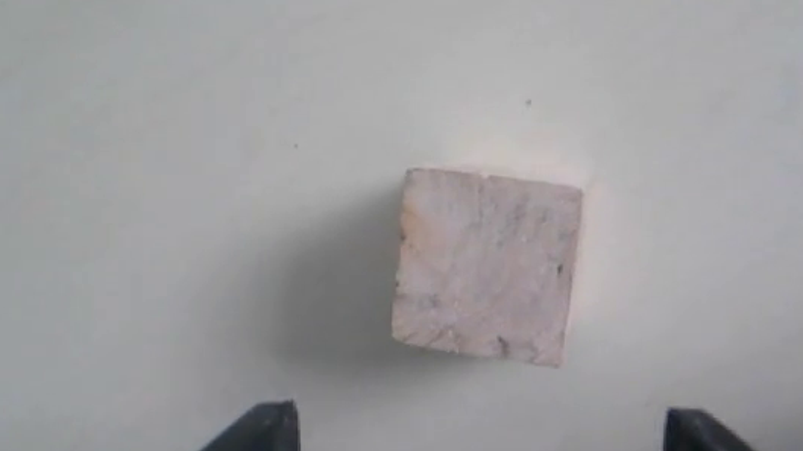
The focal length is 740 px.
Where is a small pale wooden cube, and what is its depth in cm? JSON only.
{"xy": [488, 258], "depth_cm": 15.5}
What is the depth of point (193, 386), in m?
0.220
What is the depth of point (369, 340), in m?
0.208
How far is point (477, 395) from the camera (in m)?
0.204
